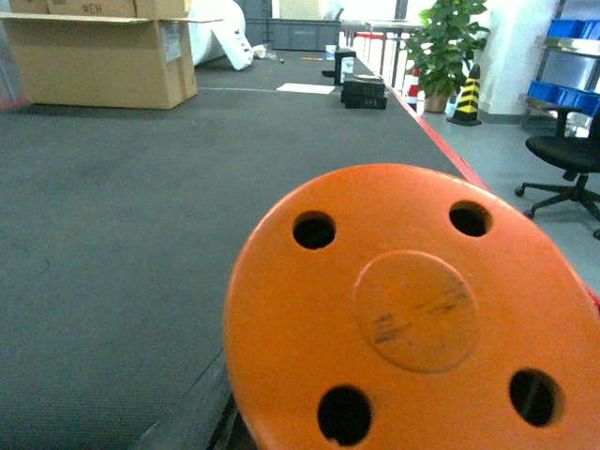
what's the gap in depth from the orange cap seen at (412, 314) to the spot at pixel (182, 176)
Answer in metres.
0.663

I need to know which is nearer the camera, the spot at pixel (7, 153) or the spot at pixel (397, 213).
spot at pixel (397, 213)

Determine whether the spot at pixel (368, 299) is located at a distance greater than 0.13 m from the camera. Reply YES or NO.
NO.

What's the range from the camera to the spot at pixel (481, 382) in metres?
0.062

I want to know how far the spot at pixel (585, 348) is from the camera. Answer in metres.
0.064

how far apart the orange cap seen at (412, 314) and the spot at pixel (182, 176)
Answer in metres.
0.723

